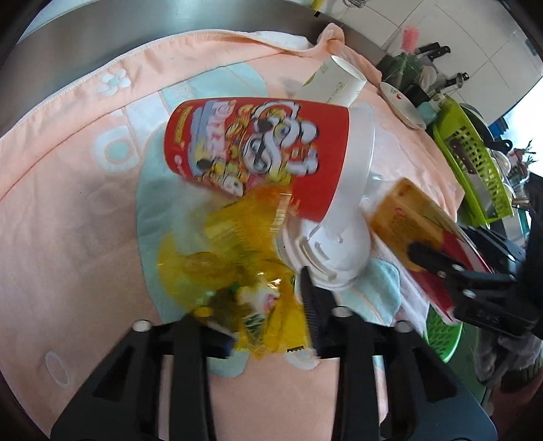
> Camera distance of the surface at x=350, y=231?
Approx. 17cm.
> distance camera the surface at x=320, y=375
Approx. 13cm.
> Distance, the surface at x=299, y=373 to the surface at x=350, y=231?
Approx. 12cm.
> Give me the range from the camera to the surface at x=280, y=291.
Approx. 9cm.
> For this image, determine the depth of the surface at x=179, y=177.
Approx. 15cm.
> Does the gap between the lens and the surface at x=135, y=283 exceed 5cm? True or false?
True.
